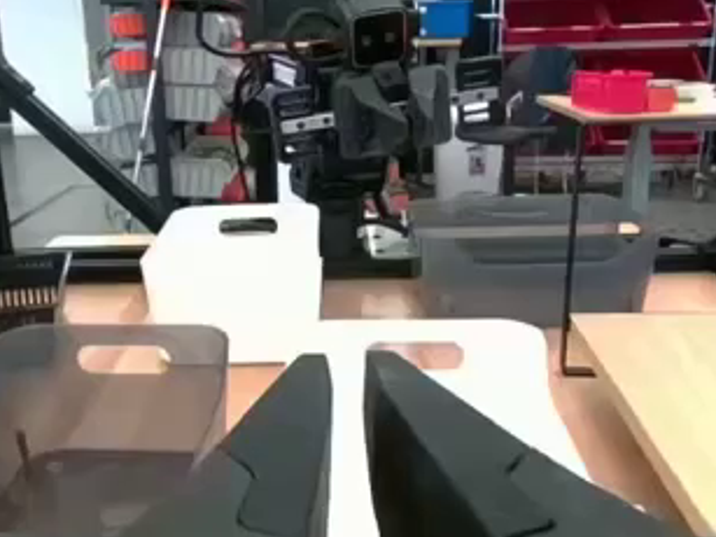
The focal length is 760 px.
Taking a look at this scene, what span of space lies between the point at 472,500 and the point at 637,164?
110.58 inches

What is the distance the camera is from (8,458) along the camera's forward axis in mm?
411

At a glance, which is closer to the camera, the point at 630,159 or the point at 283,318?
the point at 283,318

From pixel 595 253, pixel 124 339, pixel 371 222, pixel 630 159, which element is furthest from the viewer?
pixel 630 159

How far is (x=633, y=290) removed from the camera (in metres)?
0.63

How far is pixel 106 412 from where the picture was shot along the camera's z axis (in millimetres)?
445

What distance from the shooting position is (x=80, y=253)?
77.7cm

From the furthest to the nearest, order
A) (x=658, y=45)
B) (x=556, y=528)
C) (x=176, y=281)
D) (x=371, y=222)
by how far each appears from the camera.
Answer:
(x=658, y=45)
(x=371, y=222)
(x=176, y=281)
(x=556, y=528)

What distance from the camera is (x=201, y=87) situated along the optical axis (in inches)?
105.02

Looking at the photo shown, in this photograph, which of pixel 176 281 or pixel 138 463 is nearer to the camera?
pixel 138 463

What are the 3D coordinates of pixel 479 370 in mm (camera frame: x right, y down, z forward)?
(66, 57, 435)

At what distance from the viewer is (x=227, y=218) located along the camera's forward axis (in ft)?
2.29

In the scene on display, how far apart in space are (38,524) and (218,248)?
0.35 m

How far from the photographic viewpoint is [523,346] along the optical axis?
42.4cm

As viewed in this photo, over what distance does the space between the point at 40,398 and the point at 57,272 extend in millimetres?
270

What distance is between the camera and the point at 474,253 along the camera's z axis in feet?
2.05

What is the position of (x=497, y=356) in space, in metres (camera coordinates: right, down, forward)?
(0.076, 0.048, 0.434)

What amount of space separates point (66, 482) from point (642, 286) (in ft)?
1.50

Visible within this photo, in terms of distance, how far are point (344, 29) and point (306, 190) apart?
0.17 meters

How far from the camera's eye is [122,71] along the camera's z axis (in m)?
2.63

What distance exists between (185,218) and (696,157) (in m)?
3.87

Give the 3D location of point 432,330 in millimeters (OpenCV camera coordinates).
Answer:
(40, 35, 436)

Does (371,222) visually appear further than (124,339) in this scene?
Yes
